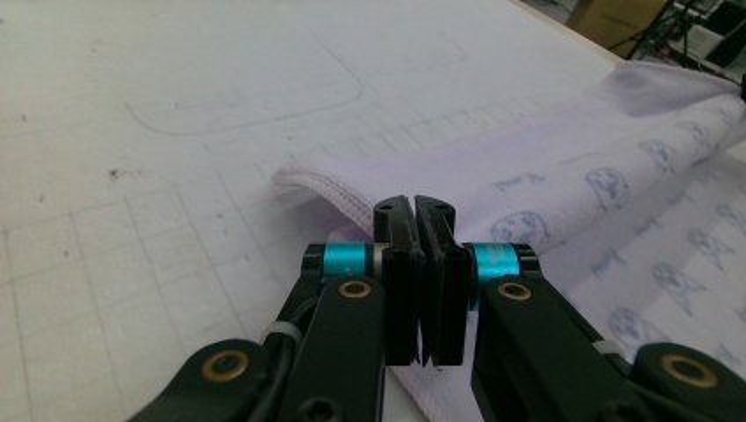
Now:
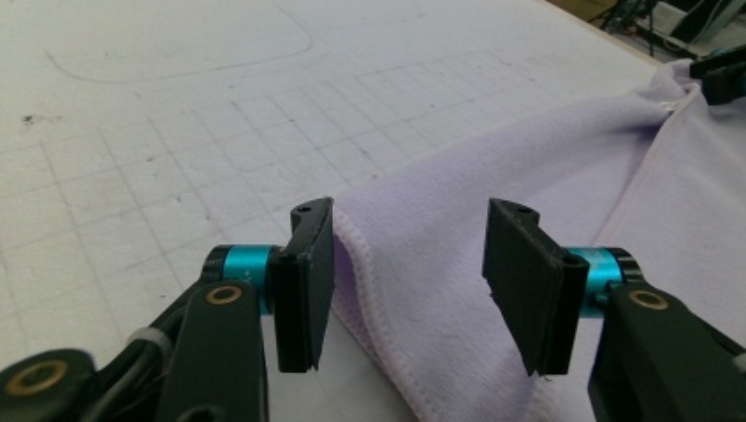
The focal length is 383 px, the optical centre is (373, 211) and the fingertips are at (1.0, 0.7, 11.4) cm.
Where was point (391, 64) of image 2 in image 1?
[437, 112]
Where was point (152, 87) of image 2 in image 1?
[218, 138]
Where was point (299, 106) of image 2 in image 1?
[353, 159]
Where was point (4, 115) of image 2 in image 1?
[92, 169]
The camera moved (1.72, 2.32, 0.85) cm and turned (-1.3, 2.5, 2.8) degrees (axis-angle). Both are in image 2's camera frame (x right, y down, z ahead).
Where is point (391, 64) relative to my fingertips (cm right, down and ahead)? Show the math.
Same point in image 1: (437, 112)
Lens distortion: small
Corrected for the turn = (437, 112) rotated by (1.3, -2.5, -2.8) degrees = (415, 101)
Shift in y = 101 - 64 = 37 px
Pixels from centre = 101 - 211 = -110 px
Depth = (focal length · move down - pixels from centre · move ahead) / shift = (383 · 2.32 - (-110) · 0.85) / 37 = (888.56 - (-93.5)) / 37 = 982.06 / 37 = 26.5 cm
Right of the camera = (x - centre x) · depth / focal length = (391 - 373) · 26.5 / 383 = 1.2 cm
Down from the camera = (y - centre y) · depth / focal length = (64 - 211) · 26.5 / 383 = -10.2 cm
From the fingertips = (right, down, depth) - fingertips = (1.2, -10.2, 26.5) - (1.0, 0.7, 11.4) = (0.2, -10.9, 15.1) cm
Would closing now pinch that exact spot? no
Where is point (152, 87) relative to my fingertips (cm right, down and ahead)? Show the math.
Same point in image 1: (218, 138)
Lens distortion: small
Corrected for the turn = (218, 138) rotated by (1.3, -2.5, -2.8) degrees = (194, 136)
Shift in y = 136 - 87 = 49 px
Pixels from centre = 136 - 211 = -75 px
Depth = (focal length · move down - pixels from centre · move ahead) / shift = (383 · 2.32 - (-75) · 0.85) / 49 = (888.56 - (-63.75)) / 49 = 952.31 / 49 = 19.4 cm
Right of the camera = (x - centre x) · depth / focal length = (152 - 373) · 19.4 / 383 = -11.2 cm
Down from the camera = (y - centre y) · depth / focal length = (87 - 211) · 19.4 / 383 = -6.3 cm
From the fingertips = (right, down, depth) - fingertips = (-11.2, -6.3, 19.4) - (1.0, 0.7, 11.4) = (-12.2, -7.0, 8.0) cm
Would closing now pinch that exact spot? no
